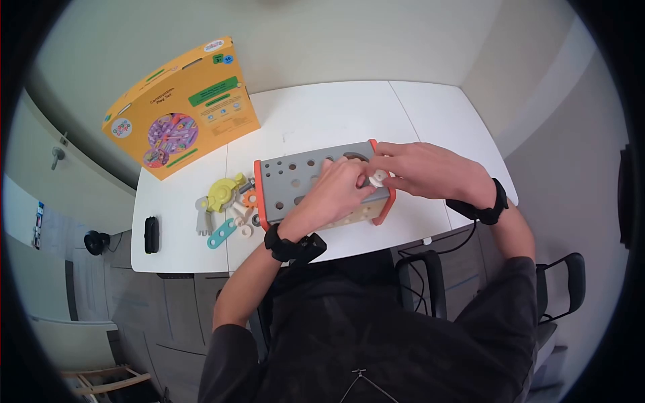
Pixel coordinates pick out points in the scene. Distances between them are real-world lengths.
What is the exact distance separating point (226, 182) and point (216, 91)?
241 millimetres

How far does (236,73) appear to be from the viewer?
396 millimetres

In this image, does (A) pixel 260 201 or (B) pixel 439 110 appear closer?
(A) pixel 260 201

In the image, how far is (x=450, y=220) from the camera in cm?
50.3

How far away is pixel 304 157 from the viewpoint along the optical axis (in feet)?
1.284

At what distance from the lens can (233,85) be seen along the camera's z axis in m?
0.423

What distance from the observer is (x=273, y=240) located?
0.285 metres

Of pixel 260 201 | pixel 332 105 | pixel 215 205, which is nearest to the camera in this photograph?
pixel 260 201

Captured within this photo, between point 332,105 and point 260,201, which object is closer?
point 260,201

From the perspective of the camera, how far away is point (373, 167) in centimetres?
28.5

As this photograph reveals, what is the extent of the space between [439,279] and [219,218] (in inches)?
23.76

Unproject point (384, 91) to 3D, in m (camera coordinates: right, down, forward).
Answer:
(0.248, -0.405, 0.691)

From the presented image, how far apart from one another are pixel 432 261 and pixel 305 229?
0.375 m

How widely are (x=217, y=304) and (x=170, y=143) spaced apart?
17.89 inches

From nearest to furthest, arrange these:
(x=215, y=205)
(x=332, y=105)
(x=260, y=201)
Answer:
1. (x=260, y=201)
2. (x=215, y=205)
3. (x=332, y=105)

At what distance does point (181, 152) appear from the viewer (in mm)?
517

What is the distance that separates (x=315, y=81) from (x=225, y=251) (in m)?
0.556

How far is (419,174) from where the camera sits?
0.245 metres

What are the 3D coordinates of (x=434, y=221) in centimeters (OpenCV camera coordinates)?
(32.0, 6.8, 50.9)

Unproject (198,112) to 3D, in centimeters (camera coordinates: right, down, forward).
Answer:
(-31.3, -21.9, 43.9)

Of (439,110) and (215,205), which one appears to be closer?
(215,205)

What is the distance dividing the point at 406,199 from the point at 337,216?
31.0cm

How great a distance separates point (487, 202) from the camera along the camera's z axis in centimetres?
20.4
